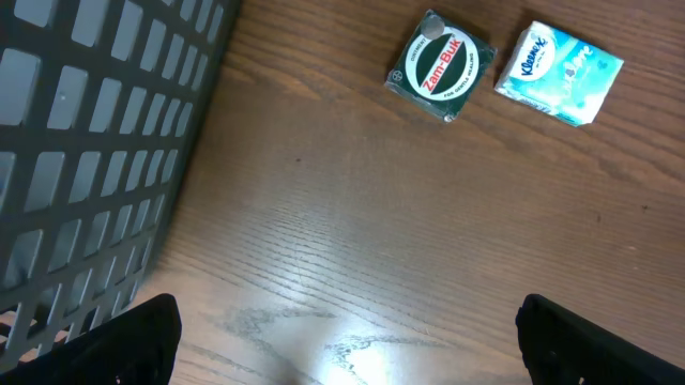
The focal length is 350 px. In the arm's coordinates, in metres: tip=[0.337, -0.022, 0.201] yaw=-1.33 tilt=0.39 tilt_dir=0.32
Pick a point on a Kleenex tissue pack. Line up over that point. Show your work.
Kleenex tissue pack: at (560, 73)
Going straight down, the gripper lands at: (352, 216)
Error right in the picture ≈ 0.155 m
Error up in the picture ≈ 0.114 m
Picture right, in the arm's axes = (cos(yaw), sin(yaw)) = (cos(-1.33), sin(-1.33)) = (0.238, -0.971)
Picture up, in the arm's axes = (-sin(yaw), cos(yaw)) = (0.971, 0.238)
Move = error right × picture right + error up × picture up = 0.155 × (0.238, -0.971) + 0.114 × (0.971, 0.238) = (0.148, -0.123) m
New position = tip + move = (0.337, -0.022) + (0.148, -0.123) = (0.485, -0.145) m
Length of the move = √(0.148² + (-0.123)²) = 0.192 m
Lined up already (within 0.02 m)? 0.192 ≥ 0.02, so no
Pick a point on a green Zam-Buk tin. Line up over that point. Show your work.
Green Zam-Buk tin: at (445, 59)
Going straight down, the gripper lands at: (352, 216)
Error right in the picture ≈ 0.071 m
Error up in the picture ≈ 0.125 m
Picture right, in the arm's axes = (cos(yaw), sin(yaw)) = (cos(-1.33), sin(-1.33)) = (0.238, -0.971)
Picture up, in the arm's axes = (-sin(yaw), cos(yaw)) = (0.971, 0.238)
Move = error right × picture right + error up × picture up = 0.071 × (0.238, -0.971) + 0.125 × (0.971, 0.238) = (0.138, -0.039) m
New position = tip + move = (0.337, -0.022) + (0.138, -0.039) = (0.475, -0.061) m
Length of the move = √(0.138² + (-0.039)²) = 0.143 m
Lined up already (within 0.02 m)? 0.143 ≥ 0.02, so no
